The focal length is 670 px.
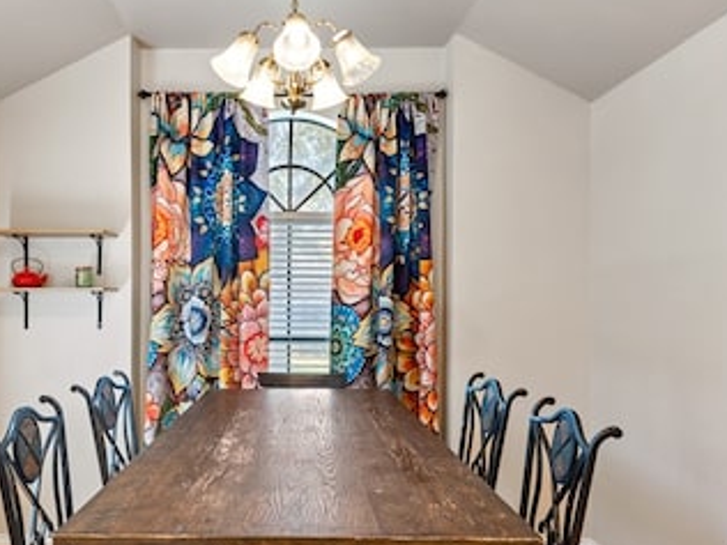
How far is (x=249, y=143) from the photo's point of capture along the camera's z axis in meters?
3.55

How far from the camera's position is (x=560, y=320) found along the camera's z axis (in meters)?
3.62

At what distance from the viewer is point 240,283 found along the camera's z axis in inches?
136

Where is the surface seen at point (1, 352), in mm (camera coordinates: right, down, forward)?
(-1875, 414, 3216)

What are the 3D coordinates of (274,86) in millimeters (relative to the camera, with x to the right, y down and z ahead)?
(-307, -617, 2243)

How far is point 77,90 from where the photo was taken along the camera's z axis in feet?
11.0

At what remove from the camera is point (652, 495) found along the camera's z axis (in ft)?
10.1

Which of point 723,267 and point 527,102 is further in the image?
point 527,102

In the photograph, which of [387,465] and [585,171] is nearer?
[387,465]

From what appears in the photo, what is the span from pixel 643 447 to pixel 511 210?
1.30m

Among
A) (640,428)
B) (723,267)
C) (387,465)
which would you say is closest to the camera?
(387,465)

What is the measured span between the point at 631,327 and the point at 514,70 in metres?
1.43

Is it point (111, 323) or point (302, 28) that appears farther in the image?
point (111, 323)

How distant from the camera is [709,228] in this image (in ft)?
8.93

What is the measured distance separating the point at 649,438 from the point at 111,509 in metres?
2.54

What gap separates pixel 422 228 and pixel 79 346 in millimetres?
1887

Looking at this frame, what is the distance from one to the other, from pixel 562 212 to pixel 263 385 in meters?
1.79

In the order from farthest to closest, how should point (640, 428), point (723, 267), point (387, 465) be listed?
point (640, 428) > point (723, 267) > point (387, 465)

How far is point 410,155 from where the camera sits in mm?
3616

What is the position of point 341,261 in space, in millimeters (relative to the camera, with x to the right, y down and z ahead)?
(-132, -55, 3515)

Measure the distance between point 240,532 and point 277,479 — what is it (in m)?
0.34

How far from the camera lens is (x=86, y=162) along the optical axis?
3331mm

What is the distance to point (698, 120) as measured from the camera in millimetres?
2831
